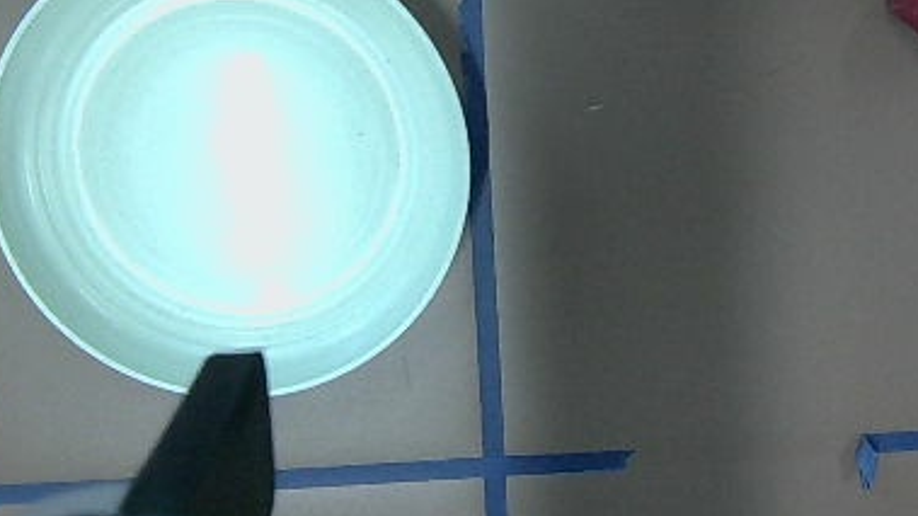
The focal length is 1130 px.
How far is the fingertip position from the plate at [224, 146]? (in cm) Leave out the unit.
34.8
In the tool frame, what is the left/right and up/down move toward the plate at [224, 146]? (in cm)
left by 14.6 and down by 4.4
